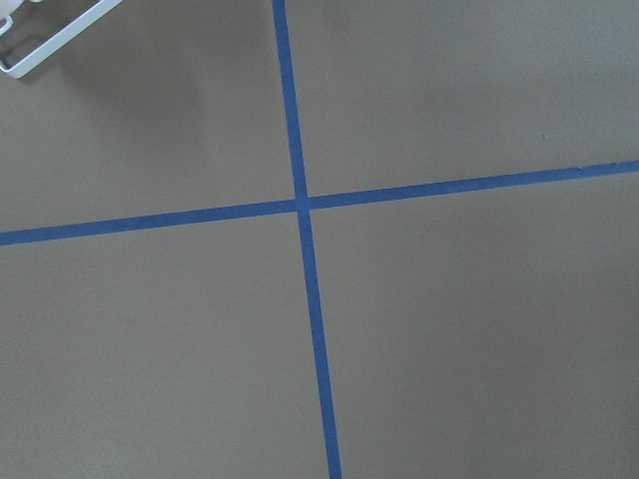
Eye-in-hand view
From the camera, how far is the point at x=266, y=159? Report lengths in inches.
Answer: 14.4
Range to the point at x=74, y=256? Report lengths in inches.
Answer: 13.9
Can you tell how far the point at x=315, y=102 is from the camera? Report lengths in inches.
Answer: 14.5
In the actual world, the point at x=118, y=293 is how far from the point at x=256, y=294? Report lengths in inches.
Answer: 4.1
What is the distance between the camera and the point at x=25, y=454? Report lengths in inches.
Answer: 13.8
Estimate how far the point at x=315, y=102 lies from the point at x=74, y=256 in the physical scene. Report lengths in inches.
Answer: 8.7
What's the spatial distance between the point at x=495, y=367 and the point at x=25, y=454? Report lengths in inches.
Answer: 14.7
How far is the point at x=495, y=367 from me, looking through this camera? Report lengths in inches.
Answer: 15.0
